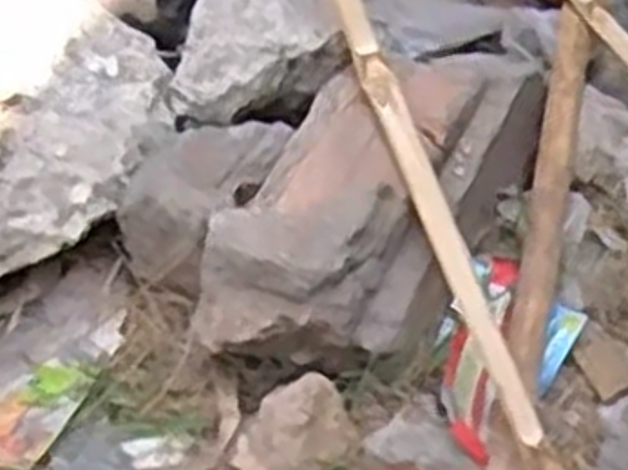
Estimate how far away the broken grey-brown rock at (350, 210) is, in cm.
105.3
